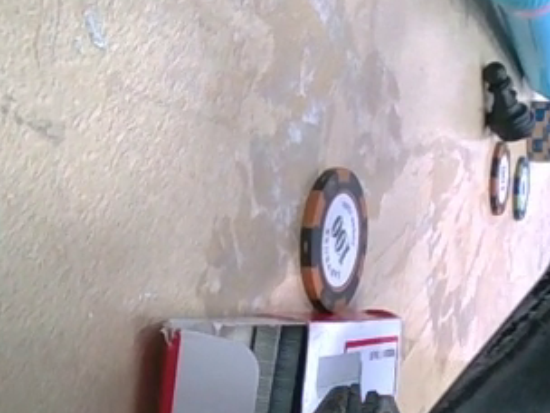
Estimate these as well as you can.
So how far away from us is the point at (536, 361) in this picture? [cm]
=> The estimated depth of the point at (536, 361) from the camera is 14.4 cm.
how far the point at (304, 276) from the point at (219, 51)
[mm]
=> The point at (219, 51) lies at a distance from the point at (304, 276) of about 65 mm.
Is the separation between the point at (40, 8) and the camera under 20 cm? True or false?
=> true
